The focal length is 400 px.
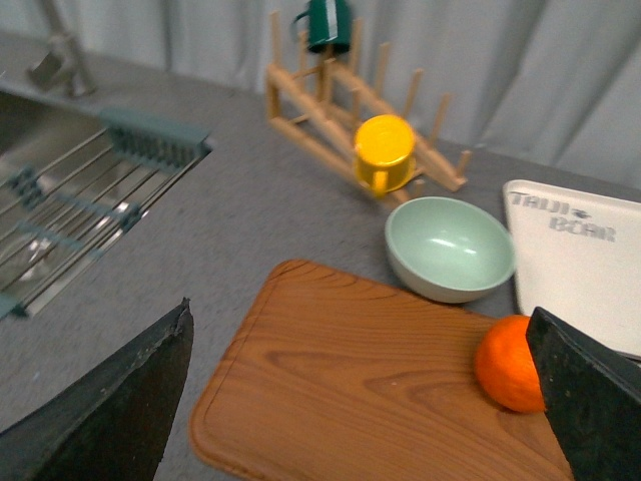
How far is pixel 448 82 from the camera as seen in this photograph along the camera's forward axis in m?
0.61

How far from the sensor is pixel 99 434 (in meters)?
0.06

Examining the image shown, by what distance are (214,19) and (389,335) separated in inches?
24.58

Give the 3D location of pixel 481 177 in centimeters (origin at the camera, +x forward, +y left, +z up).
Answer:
(61.3, -24.8, 10.6)

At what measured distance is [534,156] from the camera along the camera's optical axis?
657 millimetres

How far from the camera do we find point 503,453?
12.53 inches

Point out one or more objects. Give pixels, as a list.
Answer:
- orange (510, 366)

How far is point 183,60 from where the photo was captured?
0.77 meters

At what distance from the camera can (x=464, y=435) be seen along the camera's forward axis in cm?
32.6

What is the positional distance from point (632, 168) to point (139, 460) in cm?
75.1

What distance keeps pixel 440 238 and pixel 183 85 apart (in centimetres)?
57.7

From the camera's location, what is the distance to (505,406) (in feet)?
1.09

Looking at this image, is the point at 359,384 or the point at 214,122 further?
the point at 214,122

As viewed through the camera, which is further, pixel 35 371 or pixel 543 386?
pixel 35 371

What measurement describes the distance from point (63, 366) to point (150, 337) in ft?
1.13

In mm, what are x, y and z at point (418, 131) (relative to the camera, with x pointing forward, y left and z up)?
(681, -167, 197)

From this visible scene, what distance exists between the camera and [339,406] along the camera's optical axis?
0.34m

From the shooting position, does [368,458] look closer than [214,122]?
Yes
